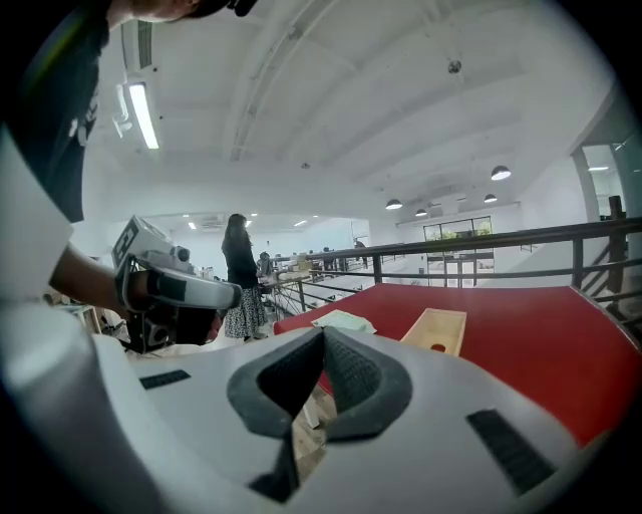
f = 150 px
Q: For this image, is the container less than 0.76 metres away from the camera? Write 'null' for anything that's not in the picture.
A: Yes
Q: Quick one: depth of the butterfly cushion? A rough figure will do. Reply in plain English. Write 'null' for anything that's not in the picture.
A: null
